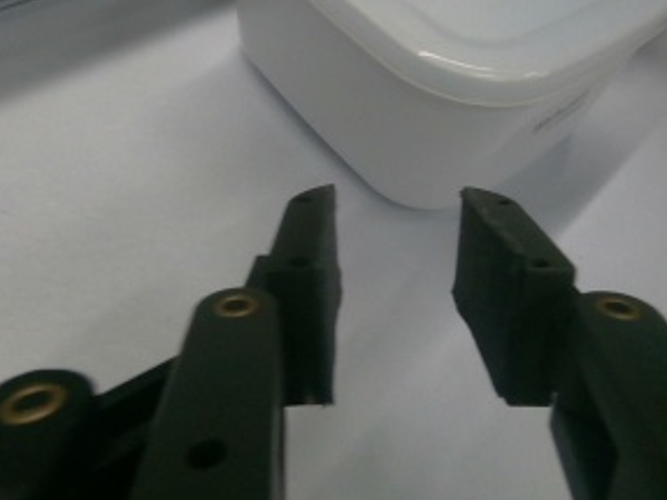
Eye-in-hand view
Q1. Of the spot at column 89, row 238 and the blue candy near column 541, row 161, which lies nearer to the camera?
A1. No blue candy visible

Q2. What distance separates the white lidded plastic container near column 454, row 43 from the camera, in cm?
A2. Roughly 12.2 cm

